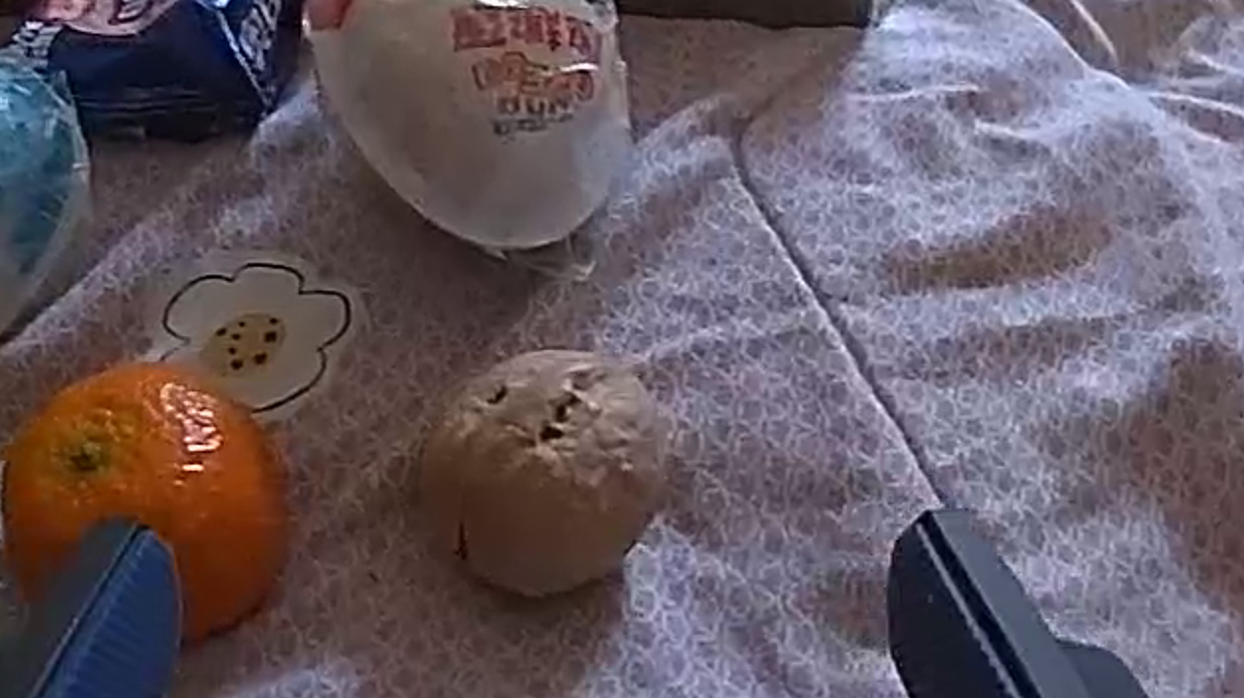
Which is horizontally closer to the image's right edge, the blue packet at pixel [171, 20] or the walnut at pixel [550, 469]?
the walnut
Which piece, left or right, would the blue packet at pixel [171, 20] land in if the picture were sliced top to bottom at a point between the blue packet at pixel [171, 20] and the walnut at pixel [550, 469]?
left
